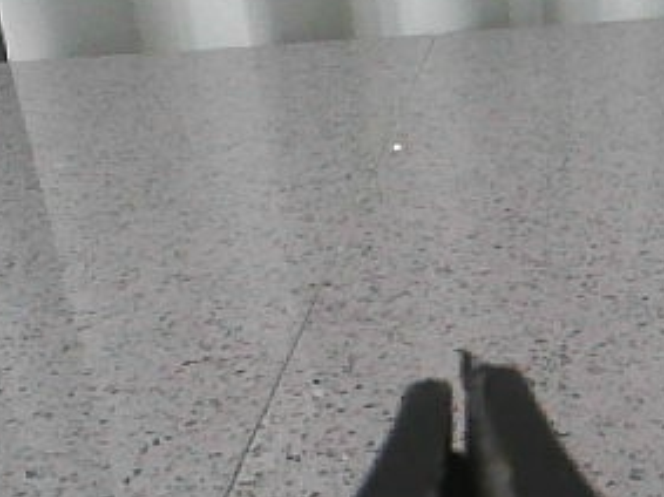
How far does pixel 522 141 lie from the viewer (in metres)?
0.507

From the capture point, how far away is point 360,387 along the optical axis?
0.339m

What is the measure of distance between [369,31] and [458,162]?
0.864 feet

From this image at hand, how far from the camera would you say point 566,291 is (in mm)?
374

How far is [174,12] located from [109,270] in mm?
346

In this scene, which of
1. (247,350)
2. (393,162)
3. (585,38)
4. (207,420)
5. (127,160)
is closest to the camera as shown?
(207,420)

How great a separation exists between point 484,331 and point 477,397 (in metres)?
0.253

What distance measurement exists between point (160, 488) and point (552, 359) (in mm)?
115

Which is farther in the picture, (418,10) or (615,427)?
(418,10)

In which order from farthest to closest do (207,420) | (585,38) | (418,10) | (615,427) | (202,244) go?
(418,10)
(585,38)
(202,244)
(207,420)
(615,427)

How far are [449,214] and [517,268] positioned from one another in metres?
0.057

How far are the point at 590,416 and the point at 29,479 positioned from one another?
0.150 meters

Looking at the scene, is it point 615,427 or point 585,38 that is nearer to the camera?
point 615,427

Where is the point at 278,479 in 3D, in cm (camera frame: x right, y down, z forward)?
(-1.3, 5.9, 30.6)

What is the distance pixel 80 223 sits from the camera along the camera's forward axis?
0.490 m

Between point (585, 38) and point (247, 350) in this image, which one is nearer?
point (247, 350)

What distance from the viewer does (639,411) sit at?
1.010ft

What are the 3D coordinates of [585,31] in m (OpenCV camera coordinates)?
(0.150, -0.128, 0.666)

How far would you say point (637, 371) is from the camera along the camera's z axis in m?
0.326

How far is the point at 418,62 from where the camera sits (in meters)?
0.649

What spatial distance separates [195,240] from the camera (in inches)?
18.01

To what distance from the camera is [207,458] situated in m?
0.320

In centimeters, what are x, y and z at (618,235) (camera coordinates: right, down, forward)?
(10.2, -0.4, 40.7)
